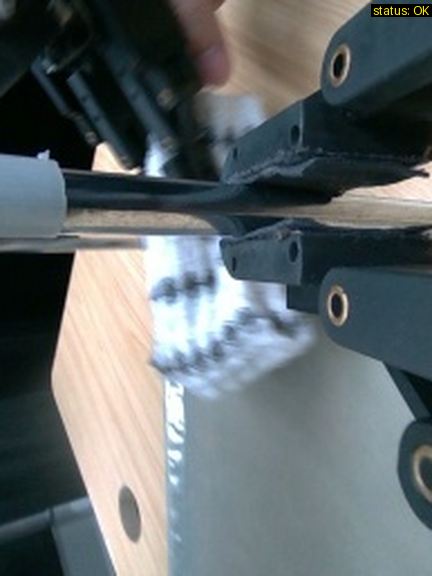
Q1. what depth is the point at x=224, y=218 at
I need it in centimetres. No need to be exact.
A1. 9

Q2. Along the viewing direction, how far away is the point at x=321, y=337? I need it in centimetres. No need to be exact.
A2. 25

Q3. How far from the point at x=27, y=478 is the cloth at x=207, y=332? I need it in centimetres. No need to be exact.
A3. 210

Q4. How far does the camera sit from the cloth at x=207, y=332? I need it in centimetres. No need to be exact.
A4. 22

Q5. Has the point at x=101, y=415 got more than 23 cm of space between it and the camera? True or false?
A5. true

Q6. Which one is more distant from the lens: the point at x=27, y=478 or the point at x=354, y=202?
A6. point at x=27, y=478

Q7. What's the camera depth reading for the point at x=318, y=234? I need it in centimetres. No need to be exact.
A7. 8

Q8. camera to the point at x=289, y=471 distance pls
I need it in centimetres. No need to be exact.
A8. 28

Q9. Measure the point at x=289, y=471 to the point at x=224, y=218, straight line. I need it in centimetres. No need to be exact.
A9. 22

